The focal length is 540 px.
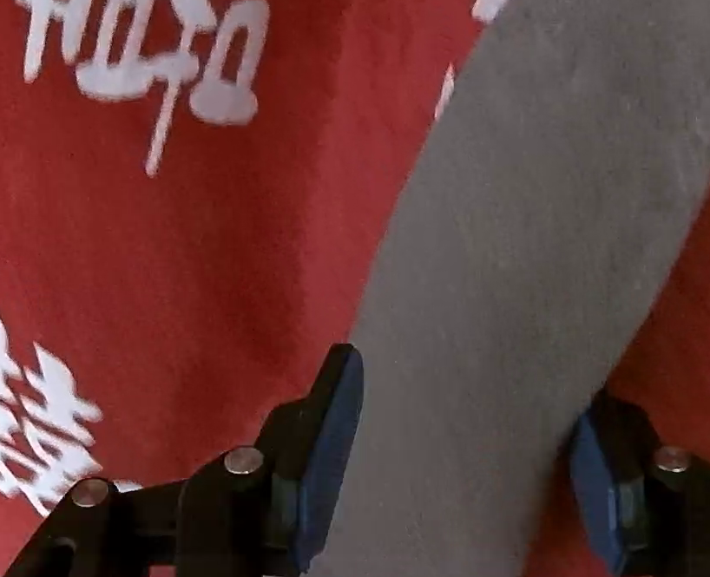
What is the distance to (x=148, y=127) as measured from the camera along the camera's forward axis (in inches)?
11.25

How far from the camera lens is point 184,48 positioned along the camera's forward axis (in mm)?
263

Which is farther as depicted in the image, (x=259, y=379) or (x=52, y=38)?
(x=259, y=379)

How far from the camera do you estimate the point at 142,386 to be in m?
0.371

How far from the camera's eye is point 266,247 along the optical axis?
1.078 feet

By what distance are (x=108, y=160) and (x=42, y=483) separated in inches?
11.91

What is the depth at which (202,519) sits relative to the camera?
0.073 metres

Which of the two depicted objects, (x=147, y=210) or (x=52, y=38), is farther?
(x=147, y=210)

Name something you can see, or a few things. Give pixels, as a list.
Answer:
- sock [555, 186]

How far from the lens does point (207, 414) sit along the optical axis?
1.310 feet

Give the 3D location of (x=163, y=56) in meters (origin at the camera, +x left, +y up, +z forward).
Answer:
(0.111, 0.122, 0.264)

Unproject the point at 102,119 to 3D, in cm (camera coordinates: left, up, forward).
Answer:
(15.1, 9.2, 27.8)

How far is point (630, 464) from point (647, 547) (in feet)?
0.050

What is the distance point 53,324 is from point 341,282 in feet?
0.721

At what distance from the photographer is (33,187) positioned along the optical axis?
0.293 metres

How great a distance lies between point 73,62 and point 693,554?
325mm

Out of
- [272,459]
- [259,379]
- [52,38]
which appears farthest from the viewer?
[259,379]

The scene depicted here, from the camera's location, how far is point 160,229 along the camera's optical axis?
1.043ft
